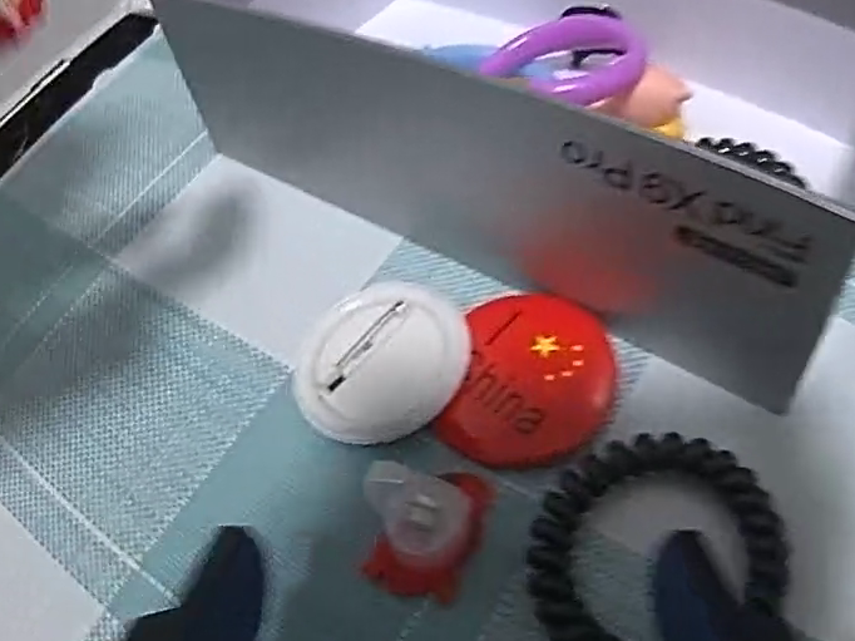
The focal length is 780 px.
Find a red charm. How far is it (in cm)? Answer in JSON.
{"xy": [538, 393], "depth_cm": 16.1}
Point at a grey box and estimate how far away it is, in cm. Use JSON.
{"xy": [795, 37], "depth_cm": 18.4}
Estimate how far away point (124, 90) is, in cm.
25.2
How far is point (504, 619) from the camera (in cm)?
14.2
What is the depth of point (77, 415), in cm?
18.0
